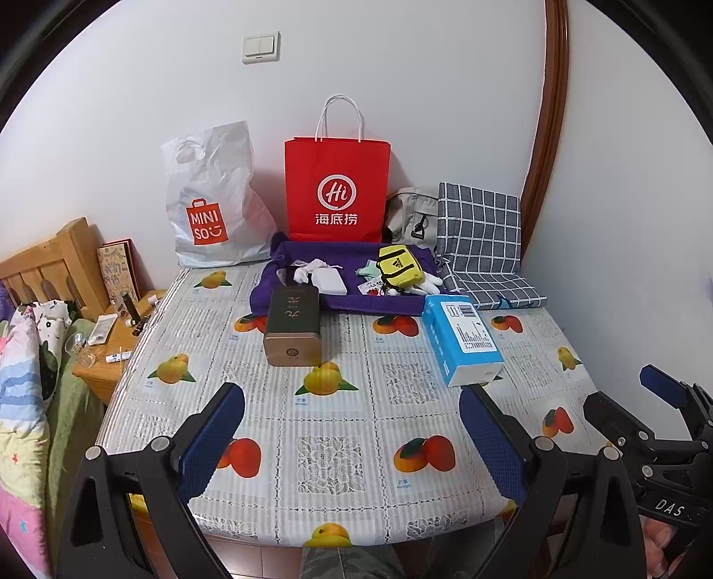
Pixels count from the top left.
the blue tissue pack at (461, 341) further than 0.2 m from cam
Yes
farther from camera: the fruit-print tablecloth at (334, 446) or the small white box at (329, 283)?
small white box
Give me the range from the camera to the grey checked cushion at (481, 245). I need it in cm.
61.3
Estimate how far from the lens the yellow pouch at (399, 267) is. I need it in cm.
52.5
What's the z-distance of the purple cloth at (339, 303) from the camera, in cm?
47.8
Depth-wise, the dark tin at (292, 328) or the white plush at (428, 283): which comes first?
dark tin
